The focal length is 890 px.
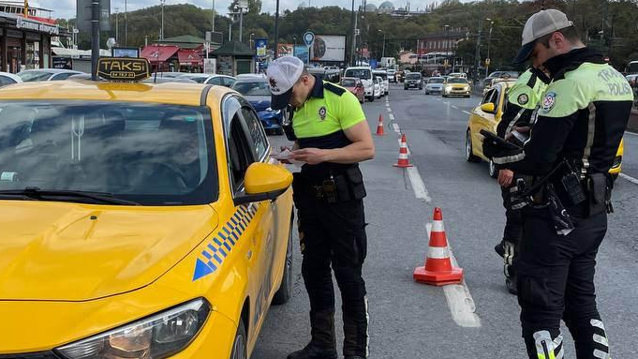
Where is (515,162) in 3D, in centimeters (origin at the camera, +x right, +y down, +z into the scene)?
(88, -7, 411)

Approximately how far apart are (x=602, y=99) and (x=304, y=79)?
158 centimetres

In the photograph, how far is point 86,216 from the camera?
3.64m

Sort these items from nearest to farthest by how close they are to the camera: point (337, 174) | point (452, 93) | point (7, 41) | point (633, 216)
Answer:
point (337, 174) < point (633, 216) < point (7, 41) < point (452, 93)

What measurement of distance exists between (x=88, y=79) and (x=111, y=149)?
1.72 meters

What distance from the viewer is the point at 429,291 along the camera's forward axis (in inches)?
276

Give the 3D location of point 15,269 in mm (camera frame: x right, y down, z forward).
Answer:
(-1071, 316, 3073)

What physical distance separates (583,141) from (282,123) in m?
1.93

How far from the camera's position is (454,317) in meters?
6.26

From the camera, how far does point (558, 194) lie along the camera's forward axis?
400 centimetres

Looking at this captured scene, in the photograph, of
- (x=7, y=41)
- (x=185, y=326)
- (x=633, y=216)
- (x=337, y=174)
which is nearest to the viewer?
(x=185, y=326)

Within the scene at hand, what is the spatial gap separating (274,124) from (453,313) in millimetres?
14855

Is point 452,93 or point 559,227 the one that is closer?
point 559,227

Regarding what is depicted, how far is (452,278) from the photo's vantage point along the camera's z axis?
7.25 metres

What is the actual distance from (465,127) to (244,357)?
2430cm

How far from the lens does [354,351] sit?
4.95 m

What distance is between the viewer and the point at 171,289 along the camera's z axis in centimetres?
313

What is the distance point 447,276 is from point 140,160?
369cm

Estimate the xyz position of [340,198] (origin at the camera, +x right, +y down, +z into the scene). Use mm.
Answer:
(113, 101, 4797)

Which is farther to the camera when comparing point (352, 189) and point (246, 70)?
point (246, 70)

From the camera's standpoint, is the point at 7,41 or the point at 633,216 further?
the point at 7,41

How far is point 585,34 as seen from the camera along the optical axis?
4245mm

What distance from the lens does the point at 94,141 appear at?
4289mm
